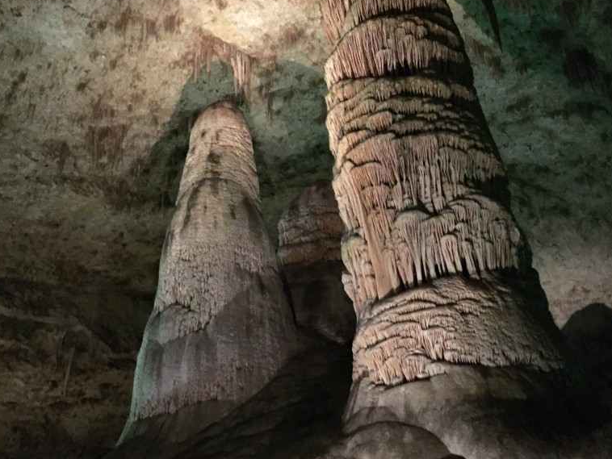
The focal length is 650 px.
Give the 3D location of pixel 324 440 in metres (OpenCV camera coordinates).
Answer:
(0.13, 1.47, 4.52)

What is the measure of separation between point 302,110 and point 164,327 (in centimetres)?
485

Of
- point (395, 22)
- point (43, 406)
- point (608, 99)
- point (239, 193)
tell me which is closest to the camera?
point (395, 22)

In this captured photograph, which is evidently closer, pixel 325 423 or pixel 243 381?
pixel 325 423

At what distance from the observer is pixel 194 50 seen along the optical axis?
9.38 metres

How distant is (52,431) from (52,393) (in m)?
0.69

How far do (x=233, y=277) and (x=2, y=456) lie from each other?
22.1ft

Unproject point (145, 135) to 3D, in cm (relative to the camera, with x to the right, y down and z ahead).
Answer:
(-261, -152, 1056)

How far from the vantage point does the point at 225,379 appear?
21.3 feet

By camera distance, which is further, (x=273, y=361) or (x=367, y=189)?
(x=273, y=361)

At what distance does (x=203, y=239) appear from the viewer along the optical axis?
7401mm

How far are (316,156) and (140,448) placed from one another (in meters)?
6.61

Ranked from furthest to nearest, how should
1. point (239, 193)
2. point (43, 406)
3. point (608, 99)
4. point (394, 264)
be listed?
point (43, 406) > point (608, 99) > point (239, 193) > point (394, 264)

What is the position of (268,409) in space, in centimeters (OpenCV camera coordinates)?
(-35, 167, 602)

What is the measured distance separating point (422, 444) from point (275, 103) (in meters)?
7.36

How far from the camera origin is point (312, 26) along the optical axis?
917 cm

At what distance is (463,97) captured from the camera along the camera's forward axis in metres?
5.63

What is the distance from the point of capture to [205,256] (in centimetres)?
730

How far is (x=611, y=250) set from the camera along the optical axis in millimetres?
11041

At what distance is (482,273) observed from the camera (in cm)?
473

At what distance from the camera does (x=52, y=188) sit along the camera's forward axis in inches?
437

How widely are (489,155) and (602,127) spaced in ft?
19.3

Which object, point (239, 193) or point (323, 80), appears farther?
point (323, 80)
